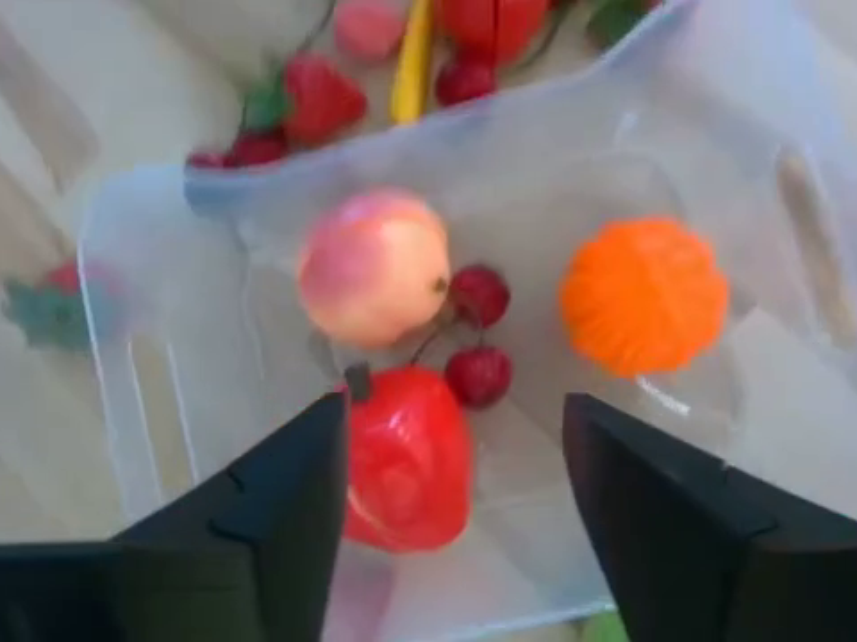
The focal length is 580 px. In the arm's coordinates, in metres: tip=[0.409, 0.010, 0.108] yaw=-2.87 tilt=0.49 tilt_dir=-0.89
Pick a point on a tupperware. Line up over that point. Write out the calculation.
Tupperware: at (848, 444)
Where the gripper would land: (503, 396)
Error right in the image ~ 0.119 m
Error up in the image ~ -0.017 m
Image right, in the arm's axes = (cos(yaw), sin(yaw)) = (cos(-2.87), sin(-2.87)) = (-0.963, -0.268)
Image up, in the arm's axes = (-sin(yaw), cos(yaw)) = (0.268, -0.963)
Move = error right * image right + error up * image up = 0.119 * (-0.963, -0.268) + (-0.017) * (0.268, -0.963) = (-0.119, -0.016) m
Target = tip + move = (0.409, 0.010) + (-0.119, -0.016) = (0.290, -0.006) m
Distance to move = sqrt((-0.119)**2 + (-0.016)**2) = 0.120 m
Lined up before the move (within 0.02 m)? 0.120 >= 0.02, so no
